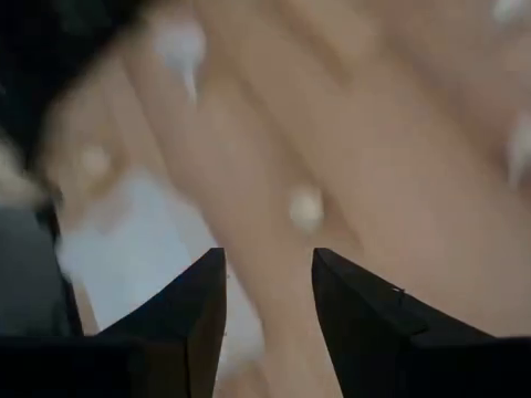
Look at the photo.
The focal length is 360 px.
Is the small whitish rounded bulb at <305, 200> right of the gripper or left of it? right
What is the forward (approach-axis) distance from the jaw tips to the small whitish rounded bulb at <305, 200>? roughly 22.1 cm
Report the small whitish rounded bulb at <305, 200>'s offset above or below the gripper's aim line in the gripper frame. down 6.2 cm
